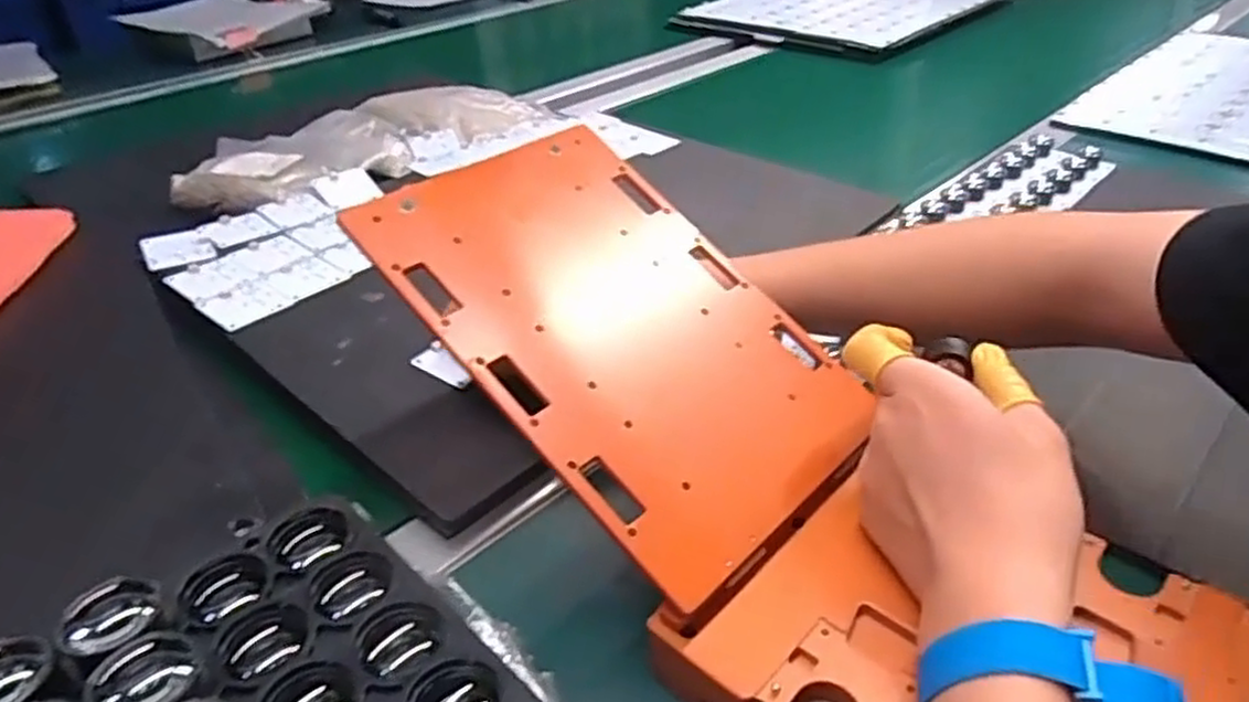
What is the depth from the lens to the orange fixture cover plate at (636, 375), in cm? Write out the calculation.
Edge pixels: (408, 184), (749, 572)
Real size across the view ≈ 24.5 cm
Size in the image = sqrt((749 - 408)^2 + (572 - 184)^2) = 517 px
Focal length ≈ 790 px
Depth = focal length * real size / size in the image = 790 * 24.5 / 517 = 37.4 cm
